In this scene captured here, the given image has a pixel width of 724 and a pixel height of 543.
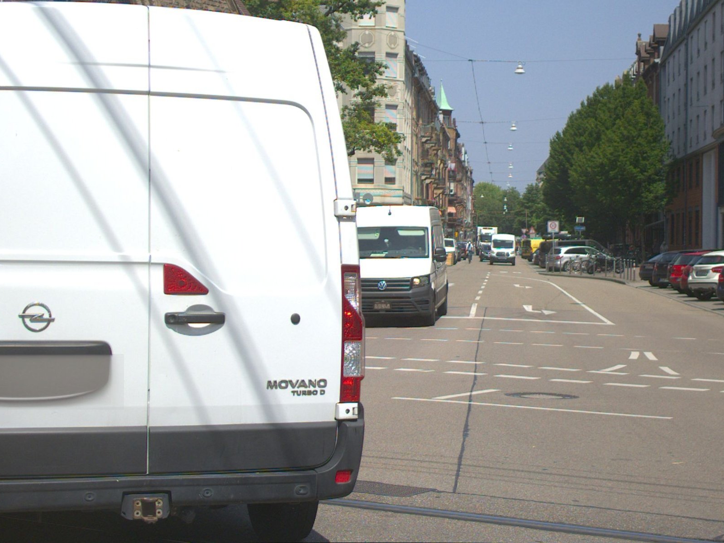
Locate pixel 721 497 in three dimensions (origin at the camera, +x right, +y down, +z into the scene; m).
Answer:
(2.21, 1.38, 9.54)

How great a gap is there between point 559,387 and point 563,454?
6198 mm

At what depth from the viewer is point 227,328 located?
6495 millimetres

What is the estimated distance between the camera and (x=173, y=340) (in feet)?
21.0

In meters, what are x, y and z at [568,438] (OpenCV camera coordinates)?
(1.66, 1.33, 12.47)

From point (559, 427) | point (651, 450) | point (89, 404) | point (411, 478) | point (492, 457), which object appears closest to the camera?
point (89, 404)

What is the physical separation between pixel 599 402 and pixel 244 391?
9.61 metres

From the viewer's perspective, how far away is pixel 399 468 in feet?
34.3

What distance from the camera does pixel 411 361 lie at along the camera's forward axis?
2094 centimetres

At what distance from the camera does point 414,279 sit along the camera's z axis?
31862 millimetres

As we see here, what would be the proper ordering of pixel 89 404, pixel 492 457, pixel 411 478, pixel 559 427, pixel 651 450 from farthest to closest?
pixel 559 427 → pixel 651 450 → pixel 492 457 → pixel 411 478 → pixel 89 404

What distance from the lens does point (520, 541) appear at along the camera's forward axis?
796 centimetres

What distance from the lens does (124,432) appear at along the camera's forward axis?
637 cm

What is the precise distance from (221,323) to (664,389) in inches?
472

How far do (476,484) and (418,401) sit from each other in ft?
18.3

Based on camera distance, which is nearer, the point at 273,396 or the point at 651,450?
the point at 273,396

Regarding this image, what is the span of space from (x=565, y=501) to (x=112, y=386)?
380cm

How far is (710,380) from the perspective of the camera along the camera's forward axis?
19272 mm

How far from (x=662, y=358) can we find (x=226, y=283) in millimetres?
17280

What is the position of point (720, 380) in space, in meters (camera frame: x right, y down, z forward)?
(4.50, 1.36, 19.51)

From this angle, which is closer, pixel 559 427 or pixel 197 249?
pixel 197 249

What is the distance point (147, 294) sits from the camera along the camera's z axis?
640 centimetres

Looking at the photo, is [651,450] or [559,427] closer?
[651,450]
